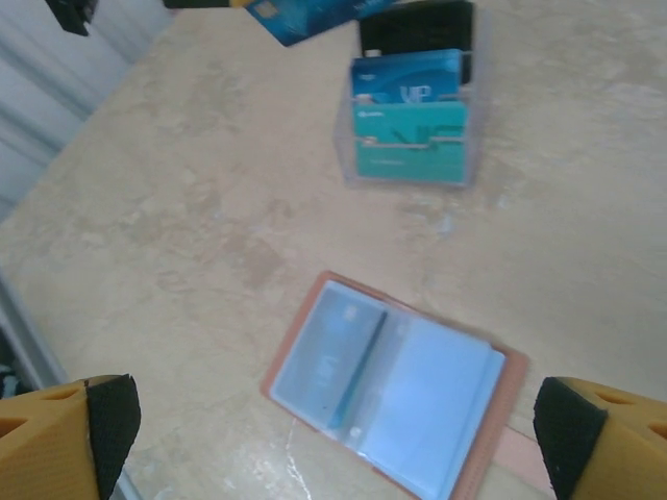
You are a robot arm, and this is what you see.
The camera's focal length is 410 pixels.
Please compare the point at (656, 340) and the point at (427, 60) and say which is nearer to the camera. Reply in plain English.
It's the point at (656, 340).
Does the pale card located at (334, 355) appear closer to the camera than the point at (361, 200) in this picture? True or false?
True
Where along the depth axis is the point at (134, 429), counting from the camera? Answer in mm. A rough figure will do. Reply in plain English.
It's about 95 mm away.
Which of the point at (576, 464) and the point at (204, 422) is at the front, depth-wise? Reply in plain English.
The point at (576, 464) is nearer the lens.
